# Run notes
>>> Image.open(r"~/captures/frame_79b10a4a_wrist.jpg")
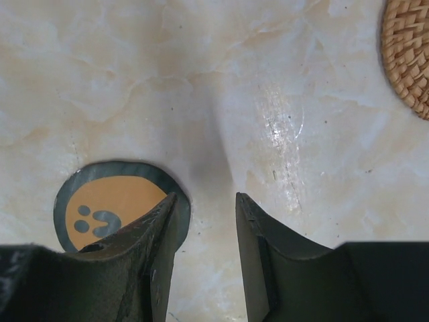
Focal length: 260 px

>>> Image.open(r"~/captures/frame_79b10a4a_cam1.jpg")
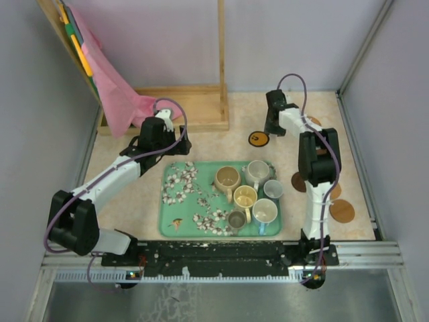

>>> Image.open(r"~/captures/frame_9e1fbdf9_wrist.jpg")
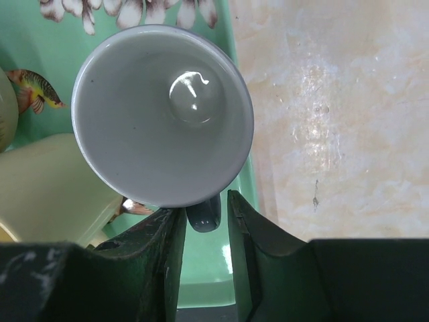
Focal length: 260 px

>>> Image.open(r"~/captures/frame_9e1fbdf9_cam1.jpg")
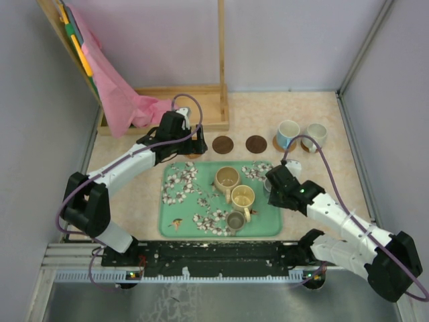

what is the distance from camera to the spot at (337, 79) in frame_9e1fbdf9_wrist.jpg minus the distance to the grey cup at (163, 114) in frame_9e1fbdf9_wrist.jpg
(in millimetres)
The offset in depth of the spot at (337, 79) in frame_9e1fbdf9_wrist.jpg relative to the grey cup at (163, 114) in frame_9e1fbdf9_wrist.jpg is 36 mm.

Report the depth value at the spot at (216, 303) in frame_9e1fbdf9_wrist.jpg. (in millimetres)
Looking through the camera, the spot at (216, 303) in frame_9e1fbdf9_wrist.jpg is about 227 mm away.

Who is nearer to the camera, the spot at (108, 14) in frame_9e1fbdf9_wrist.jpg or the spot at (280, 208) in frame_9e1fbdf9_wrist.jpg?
Comparing the spot at (108, 14) in frame_9e1fbdf9_wrist.jpg with the spot at (280, 208) in frame_9e1fbdf9_wrist.jpg, the nearer to the camera is the spot at (108, 14) in frame_9e1fbdf9_wrist.jpg.

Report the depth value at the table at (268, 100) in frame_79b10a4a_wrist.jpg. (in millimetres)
The camera sees the table at (268, 100) in frame_79b10a4a_wrist.jpg at a depth of 150 mm.

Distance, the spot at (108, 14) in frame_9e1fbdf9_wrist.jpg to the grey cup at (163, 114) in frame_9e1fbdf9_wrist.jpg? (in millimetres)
A string stretched from the spot at (108, 14) in frame_9e1fbdf9_wrist.jpg to the grey cup at (163, 114) in frame_9e1fbdf9_wrist.jpg would measure 89 mm.

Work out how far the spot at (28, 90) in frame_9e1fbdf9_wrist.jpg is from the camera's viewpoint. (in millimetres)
The spot at (28, 90) in frame_9e1fbdf9_wrist.jpg lies at roughly 190 mm from the camera.

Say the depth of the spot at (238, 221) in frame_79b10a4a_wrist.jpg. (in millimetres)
The spot at (238, 221) in frame_79b10a4a_wrist.jpg is at a depth of 129 mm.

